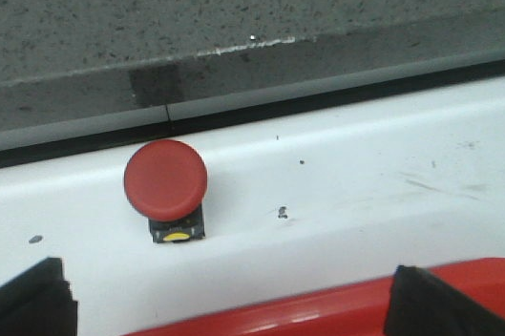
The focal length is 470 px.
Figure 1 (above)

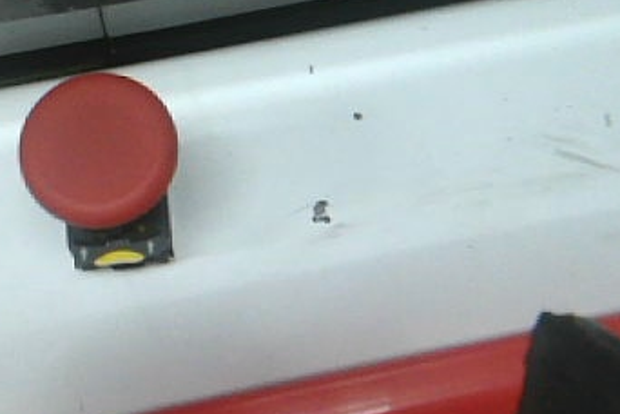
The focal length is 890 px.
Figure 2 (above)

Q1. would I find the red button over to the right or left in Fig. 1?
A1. left

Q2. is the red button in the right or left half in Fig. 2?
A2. left

